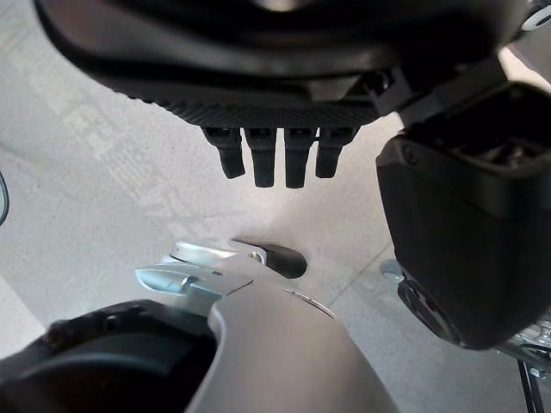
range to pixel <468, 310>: 6.4 centimeters.
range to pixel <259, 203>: 59.5 centimeters.
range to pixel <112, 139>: 60.3 centimeters.
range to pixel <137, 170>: 59.6 centimeters.
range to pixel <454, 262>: 6.2 centimeters.
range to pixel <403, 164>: 6.4 centimeters.
